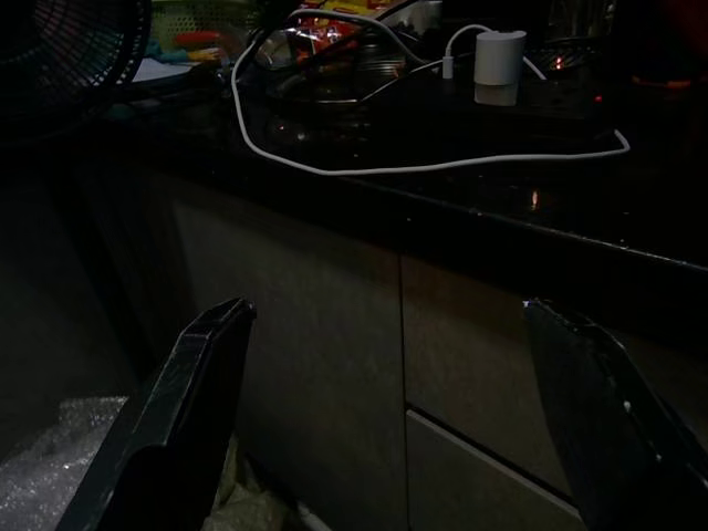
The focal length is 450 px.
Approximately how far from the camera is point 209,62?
2.499ft

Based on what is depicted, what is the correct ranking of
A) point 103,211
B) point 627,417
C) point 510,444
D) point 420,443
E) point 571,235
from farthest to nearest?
point 103,211 → point 420,443 → point 510,444 → point 571,235 → point 627,417

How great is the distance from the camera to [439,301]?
34.9 centimetres

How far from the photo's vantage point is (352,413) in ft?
1.759

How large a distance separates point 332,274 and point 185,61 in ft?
2.345

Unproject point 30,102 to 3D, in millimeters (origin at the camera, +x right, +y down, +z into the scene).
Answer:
(-356, -171, 492)

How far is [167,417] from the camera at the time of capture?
0.067m

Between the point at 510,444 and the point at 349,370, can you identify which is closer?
the point at 510,444

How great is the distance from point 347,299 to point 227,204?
196 millimetres

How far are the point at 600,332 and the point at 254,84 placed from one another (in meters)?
0.607

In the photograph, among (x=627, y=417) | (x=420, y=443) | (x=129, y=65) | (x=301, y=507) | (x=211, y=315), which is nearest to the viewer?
(x=627, y=417)

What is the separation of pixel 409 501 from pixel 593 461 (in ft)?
1.717

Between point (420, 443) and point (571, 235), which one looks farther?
point (420, 443)

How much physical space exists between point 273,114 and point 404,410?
341 mm

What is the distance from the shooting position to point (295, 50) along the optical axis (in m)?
0.627

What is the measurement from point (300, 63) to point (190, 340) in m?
0.594

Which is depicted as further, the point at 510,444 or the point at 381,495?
the point at 381,495

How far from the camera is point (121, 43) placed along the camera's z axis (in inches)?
20.63

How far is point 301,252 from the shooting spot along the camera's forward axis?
0.458 m

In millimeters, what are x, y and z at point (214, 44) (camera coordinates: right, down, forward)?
(-297, -446, 936)

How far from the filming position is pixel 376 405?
488 mm

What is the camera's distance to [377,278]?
15.39 inches

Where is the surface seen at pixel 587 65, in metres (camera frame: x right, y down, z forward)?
(0.226, -0.191, 0.444)
